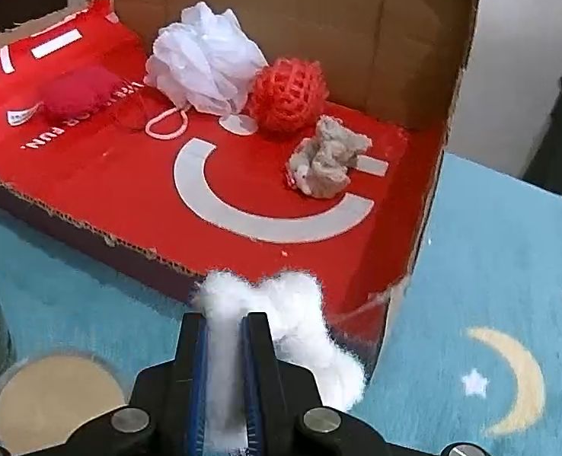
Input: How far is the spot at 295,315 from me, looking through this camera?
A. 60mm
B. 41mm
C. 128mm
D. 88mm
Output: C
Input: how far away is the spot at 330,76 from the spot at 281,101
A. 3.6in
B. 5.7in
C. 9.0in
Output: A
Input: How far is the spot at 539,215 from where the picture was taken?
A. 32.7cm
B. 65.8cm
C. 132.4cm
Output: A
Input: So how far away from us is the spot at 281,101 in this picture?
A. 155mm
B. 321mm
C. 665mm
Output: B
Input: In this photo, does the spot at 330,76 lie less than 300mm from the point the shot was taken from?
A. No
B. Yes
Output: A
